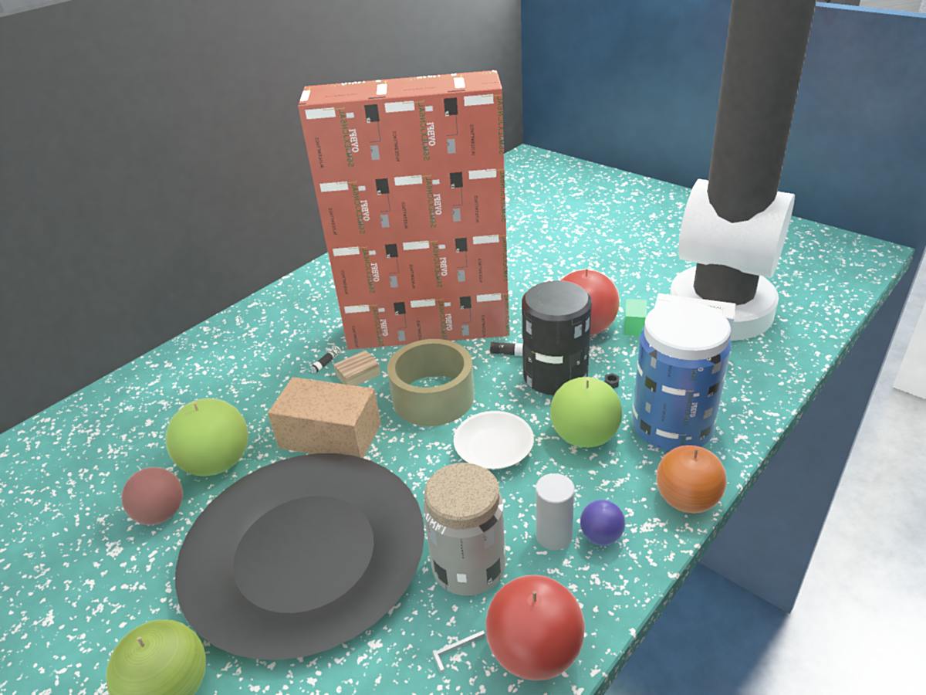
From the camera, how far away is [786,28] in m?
0.66

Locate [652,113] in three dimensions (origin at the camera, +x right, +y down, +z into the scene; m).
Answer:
(0.302, -0.372, 1.171)

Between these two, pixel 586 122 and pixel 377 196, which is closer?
pixel 377 196

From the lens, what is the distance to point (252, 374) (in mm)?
886

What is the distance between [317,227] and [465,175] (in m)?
0.36

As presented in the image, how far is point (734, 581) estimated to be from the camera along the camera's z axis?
1.60 metres

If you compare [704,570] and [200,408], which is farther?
[704,570]

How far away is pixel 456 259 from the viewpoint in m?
0.84

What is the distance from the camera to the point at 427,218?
0.81 m

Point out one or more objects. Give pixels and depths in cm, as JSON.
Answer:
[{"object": "cylinder", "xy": [554, 511], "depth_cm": 62.5}, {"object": "block", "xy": [635, 316], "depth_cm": 88.0}]

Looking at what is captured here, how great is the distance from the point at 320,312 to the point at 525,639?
1.874ft

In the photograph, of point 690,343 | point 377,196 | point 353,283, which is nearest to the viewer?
point 690,343

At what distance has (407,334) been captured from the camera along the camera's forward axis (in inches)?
35.51

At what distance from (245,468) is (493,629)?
34.1cm

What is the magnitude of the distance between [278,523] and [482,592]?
0.21 meters

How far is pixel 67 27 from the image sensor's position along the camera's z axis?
2.395 feet

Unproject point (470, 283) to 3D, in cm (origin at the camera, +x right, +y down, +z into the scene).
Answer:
(0.9, -7.5, 86.2)

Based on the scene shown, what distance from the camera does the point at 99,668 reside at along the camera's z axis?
59.7 centimetres
